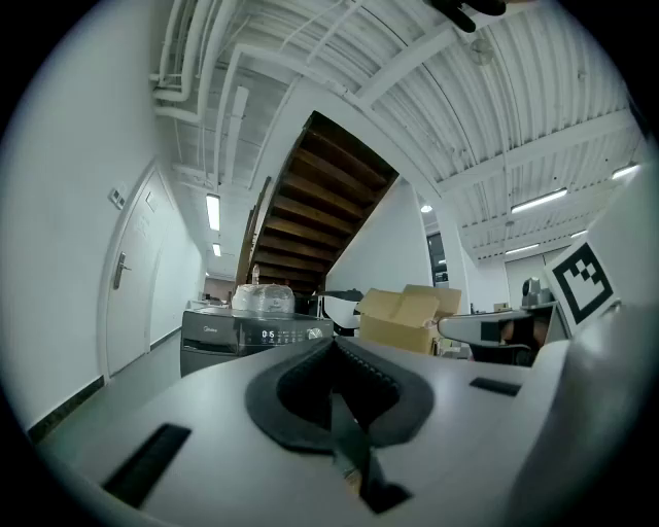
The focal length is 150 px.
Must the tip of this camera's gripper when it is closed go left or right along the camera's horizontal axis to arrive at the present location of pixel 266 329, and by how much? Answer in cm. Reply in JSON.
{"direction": "left", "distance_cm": 23.5}

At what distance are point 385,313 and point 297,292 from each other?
1.904 m

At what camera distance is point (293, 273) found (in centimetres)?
249.7

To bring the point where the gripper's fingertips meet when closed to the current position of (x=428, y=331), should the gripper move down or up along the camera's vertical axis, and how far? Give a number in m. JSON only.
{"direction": "down", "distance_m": 0.326}

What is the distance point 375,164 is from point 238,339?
1992 mm

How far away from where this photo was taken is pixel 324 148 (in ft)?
4.400

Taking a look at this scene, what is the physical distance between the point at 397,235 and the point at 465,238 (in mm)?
2970

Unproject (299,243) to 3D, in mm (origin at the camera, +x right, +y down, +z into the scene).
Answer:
(-439, -256, 2134)

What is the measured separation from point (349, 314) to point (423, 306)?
853mm

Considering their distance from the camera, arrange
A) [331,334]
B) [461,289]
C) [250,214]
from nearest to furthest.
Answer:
[331,334] → [461,289] → [250,214]

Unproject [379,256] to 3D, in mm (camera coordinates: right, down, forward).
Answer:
(613, -62, 1896)

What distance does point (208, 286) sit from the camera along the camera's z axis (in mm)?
3992

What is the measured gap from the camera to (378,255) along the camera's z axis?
1.907 metres

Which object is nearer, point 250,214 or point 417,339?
point 417,339

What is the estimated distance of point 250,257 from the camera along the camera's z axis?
1.905m

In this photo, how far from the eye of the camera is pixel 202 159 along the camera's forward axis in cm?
130.0

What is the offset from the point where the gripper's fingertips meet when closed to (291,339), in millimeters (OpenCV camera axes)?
(-151, 235, 424)

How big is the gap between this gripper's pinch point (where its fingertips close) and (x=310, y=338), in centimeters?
52.9

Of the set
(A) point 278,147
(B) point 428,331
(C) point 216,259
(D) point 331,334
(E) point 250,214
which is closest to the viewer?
(D) point 331,334

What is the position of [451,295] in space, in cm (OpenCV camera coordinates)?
(103.7, 29.5, 112.2)

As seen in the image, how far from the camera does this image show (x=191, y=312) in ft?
1.312

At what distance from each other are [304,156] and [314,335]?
152.5cm

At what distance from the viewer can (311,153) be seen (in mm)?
1381

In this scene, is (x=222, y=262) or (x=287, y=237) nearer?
(x=287, y=237)

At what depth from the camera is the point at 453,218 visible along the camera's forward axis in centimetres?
199.8

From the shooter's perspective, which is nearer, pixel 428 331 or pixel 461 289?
pixel 428 331

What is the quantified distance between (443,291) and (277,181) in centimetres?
188.3
